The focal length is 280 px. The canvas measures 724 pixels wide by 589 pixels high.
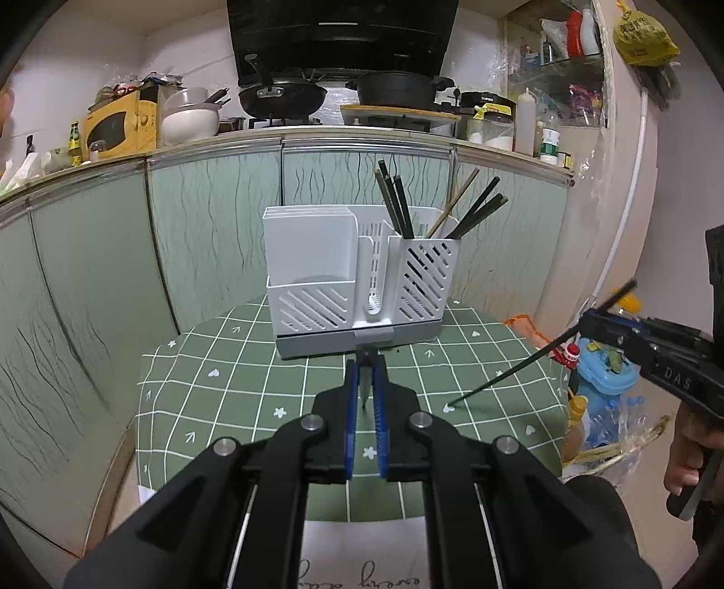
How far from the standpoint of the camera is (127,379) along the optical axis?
572mm

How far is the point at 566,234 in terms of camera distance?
73.0cm

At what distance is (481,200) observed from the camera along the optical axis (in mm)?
290

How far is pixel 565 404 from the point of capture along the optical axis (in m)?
0.300

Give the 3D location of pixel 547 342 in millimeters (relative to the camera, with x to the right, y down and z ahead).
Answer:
(573, 127, 716)

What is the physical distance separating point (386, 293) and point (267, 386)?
18.9 cm

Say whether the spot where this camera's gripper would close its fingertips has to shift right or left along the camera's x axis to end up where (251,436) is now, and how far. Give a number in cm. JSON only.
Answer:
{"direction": "left", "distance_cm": 11.6}

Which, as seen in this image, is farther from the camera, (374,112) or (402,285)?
(374,112)

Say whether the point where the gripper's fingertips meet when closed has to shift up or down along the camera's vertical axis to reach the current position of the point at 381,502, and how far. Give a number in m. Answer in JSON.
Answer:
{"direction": "down", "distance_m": 0.146}

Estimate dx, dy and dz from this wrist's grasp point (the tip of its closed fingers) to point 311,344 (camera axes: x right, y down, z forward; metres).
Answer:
(-0.066, 0.021, 0.223)

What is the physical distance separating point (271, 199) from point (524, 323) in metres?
0.856

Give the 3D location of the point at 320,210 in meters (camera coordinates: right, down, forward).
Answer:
(-0.050, -0.108, 0.319)

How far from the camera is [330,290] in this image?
327 millimetres

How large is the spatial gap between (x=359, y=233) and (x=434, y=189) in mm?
423

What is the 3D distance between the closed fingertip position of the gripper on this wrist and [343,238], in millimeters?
214

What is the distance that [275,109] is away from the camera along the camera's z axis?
73.9 centimetres

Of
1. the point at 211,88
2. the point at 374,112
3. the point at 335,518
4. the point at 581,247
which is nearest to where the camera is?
the point at 335,518

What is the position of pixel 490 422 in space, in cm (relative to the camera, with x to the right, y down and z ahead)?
(15.1, 14.3, 28.2)

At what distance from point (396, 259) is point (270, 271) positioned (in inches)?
5.98

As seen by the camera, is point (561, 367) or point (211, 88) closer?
point (561, 367)

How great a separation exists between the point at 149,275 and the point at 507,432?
3.215 ft

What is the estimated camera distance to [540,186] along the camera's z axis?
67.3 centimetres

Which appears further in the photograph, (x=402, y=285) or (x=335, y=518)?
(x=402, y=285)

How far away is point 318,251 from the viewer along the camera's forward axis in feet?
1.046

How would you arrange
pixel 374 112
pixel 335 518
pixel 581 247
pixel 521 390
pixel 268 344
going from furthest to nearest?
pixel 374 112 > pixel 581 247 > pixel 268 344 > pixel 521 390 > pixel 335 518

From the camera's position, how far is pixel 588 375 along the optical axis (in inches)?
24.68

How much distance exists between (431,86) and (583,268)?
79.1 centimetres
